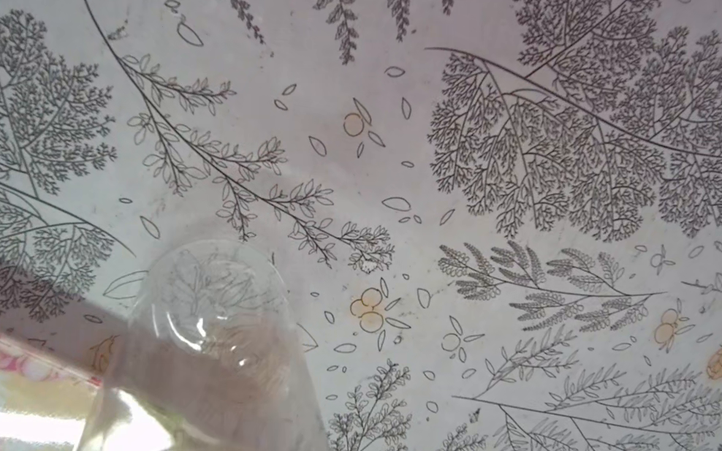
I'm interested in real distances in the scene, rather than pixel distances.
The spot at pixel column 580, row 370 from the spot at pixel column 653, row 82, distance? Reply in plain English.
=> A straight line from the spot at pixel column 580, row 370 to the spot at pixel column 653, row 82 would be 11.9 cm long.
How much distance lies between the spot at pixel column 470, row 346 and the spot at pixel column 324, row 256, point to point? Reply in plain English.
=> The distance of the spot at pixel column 470, row 346 from the spot at pixel column 324, row 256 is about 7.7 cm.
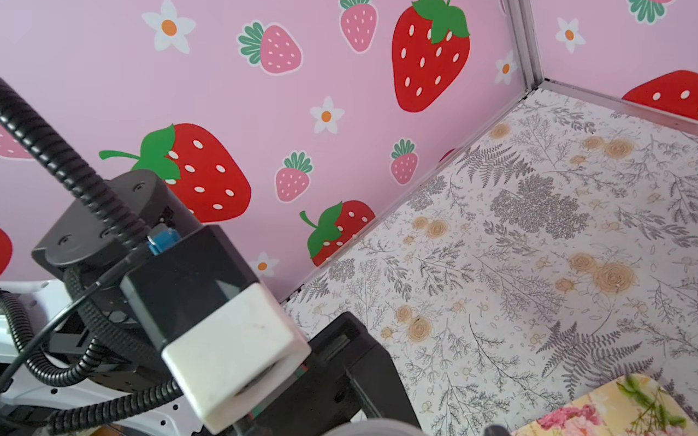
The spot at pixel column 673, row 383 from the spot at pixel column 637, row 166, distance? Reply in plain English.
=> A straight line from the spot at pixel column 673, row 383 to the spot at pixel column 637, row 166 would be 30.3 cm long.
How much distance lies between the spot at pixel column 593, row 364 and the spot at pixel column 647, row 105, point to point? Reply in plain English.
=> The distance of the spot at pixel column 593, row 364 from the spot at pixel column 647, row 105 is about 44.3 cm.
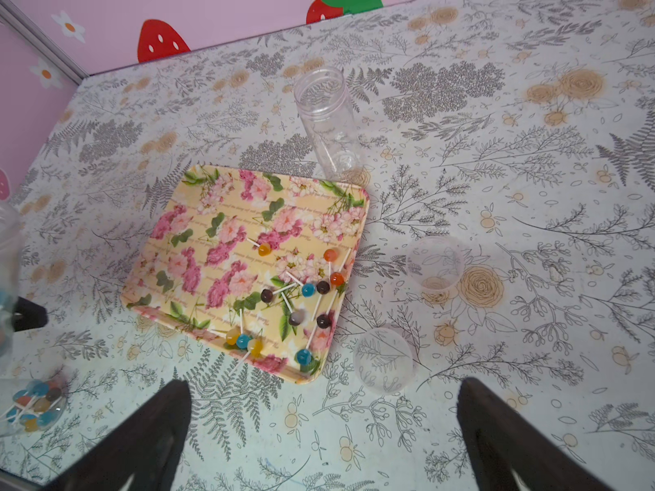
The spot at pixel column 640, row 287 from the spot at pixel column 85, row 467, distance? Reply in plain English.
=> A straight line from the spot at pixel column 640, row 287 to the spot at pixel column 85, row 467 would be 37.1 cm long.
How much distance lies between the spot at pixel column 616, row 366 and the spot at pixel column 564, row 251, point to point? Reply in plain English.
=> The distance of the spot at pixel column 616, row 366 from the spot at pixel column 564, row 251 is about 9.5 cm.
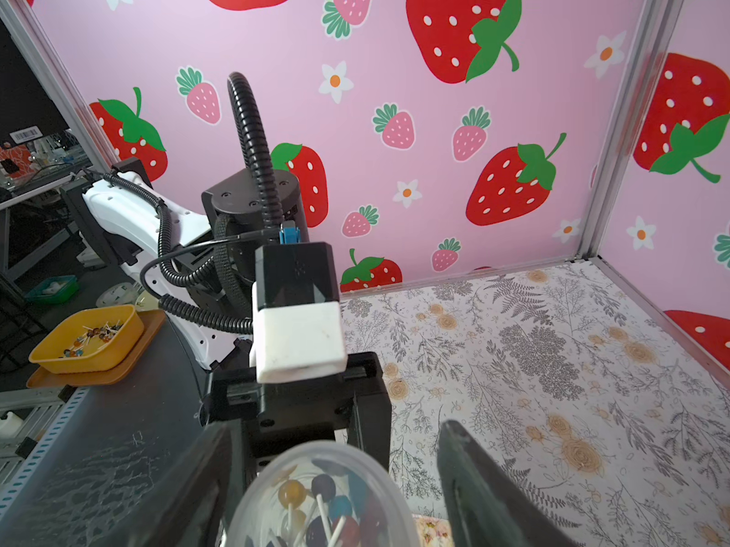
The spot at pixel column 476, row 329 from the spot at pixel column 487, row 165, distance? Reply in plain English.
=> A straight line from the spot at pixel column 476, row 329 to the spot at pixel column 487, row 165 would be 32.3 cm long.
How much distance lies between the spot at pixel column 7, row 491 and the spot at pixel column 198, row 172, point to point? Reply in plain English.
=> The distance of the spot at pixel column 7, row 491 from the spot at pixel column 198, row 172 is about 66.9 cm.
